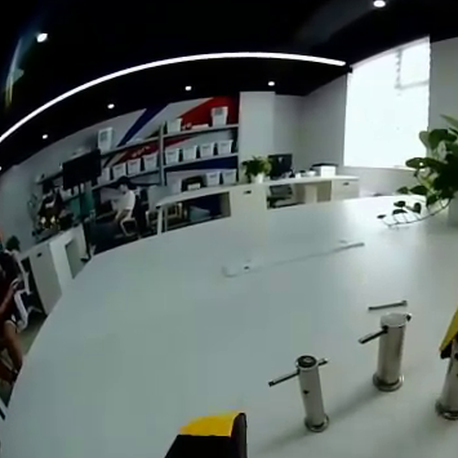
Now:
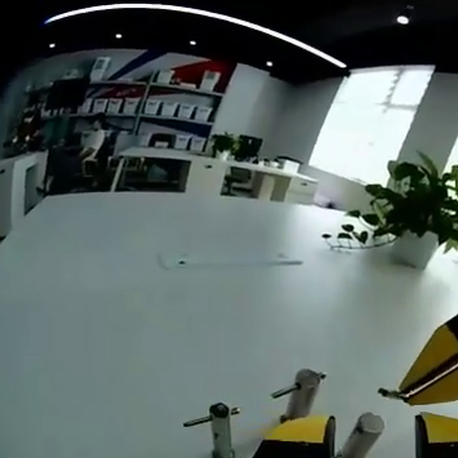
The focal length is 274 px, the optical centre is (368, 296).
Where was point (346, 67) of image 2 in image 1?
[346, 64]
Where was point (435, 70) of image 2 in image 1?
[431, 41]
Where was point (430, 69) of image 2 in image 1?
[425, 41]
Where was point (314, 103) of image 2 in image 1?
[329, 107]
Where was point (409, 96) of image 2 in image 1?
[417, 72]
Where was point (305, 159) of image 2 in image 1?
[339, 160]
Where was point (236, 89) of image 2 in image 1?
[249, 116]
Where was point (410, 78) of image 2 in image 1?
[411, 55]
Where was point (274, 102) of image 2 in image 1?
[289, 117]
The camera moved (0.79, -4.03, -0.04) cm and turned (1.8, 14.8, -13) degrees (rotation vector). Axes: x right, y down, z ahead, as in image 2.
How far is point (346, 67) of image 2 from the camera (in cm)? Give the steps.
In image 1: (346, 64)
Lens distortion: too large to triangulate
Estimated depth ≈ 332.0 cm
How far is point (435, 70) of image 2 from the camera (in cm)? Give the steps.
In image 1: (431, 41)
Lens distortion: too large to triangulate
Estimated depth ≈ 239.1 cm
